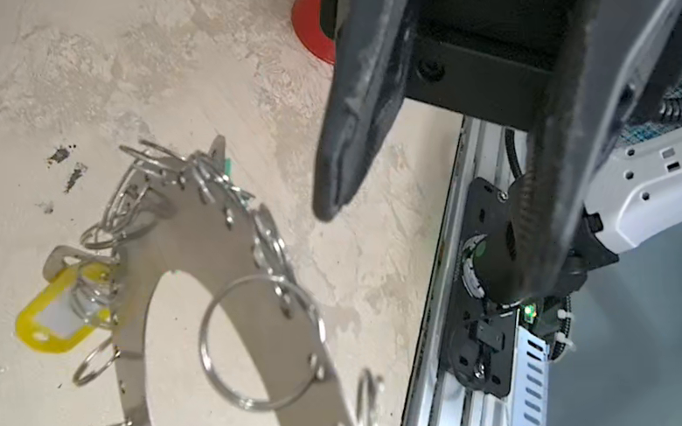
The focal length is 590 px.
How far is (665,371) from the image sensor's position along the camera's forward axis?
0.642 meters

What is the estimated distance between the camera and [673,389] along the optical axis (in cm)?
63.6

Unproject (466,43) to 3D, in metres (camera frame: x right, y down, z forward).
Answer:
(0.034, -0.043, 0.152)

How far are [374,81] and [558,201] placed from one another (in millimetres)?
34

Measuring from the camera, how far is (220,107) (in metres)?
0.506

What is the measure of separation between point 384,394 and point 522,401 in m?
0.141

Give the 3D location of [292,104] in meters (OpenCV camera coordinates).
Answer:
(-0.045, -0.097, 0.544)

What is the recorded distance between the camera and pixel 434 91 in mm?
161

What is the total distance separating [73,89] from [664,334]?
644 mm

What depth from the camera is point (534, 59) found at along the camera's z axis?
0.149 metres

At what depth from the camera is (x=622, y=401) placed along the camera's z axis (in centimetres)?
59.3

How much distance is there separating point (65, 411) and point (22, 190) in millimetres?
137

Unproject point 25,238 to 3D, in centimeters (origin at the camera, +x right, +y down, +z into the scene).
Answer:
(-20.1, 1.2, 39.5)

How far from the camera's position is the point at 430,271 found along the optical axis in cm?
54.4

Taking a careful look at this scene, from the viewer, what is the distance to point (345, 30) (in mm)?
97

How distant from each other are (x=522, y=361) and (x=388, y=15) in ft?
1.655

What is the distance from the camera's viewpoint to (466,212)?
1.935 ft
